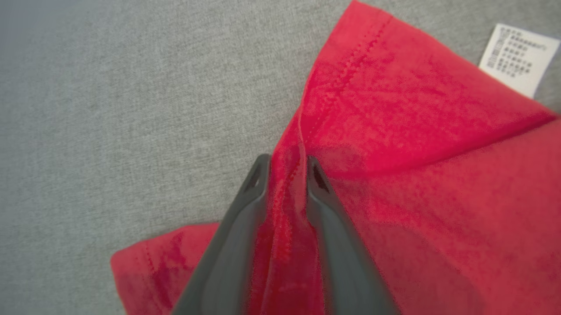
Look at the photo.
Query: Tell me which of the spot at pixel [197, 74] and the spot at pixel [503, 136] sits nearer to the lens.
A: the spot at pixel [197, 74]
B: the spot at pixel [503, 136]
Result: B
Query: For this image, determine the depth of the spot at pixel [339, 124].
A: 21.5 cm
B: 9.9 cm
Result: B
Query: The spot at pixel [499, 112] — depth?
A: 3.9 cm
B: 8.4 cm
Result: B
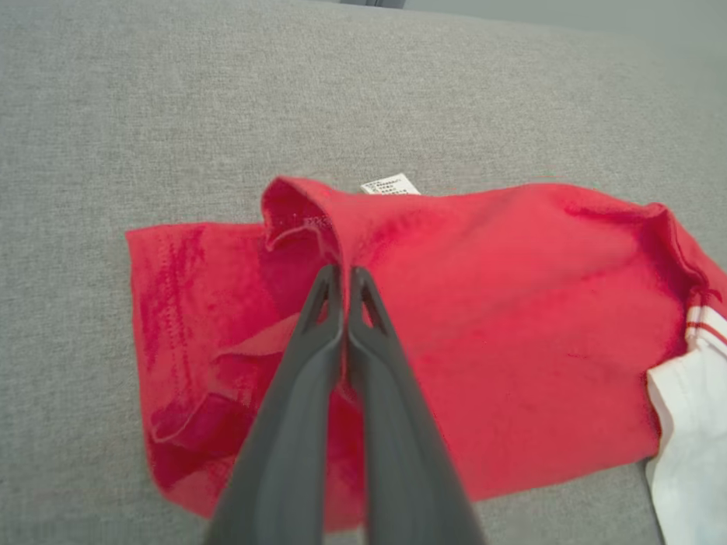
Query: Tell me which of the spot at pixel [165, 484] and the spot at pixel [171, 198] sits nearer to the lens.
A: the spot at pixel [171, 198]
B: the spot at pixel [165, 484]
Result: B
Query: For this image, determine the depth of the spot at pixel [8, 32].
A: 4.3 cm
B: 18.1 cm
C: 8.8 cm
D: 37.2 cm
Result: B
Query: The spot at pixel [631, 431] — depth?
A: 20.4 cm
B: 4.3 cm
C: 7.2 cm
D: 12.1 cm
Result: A
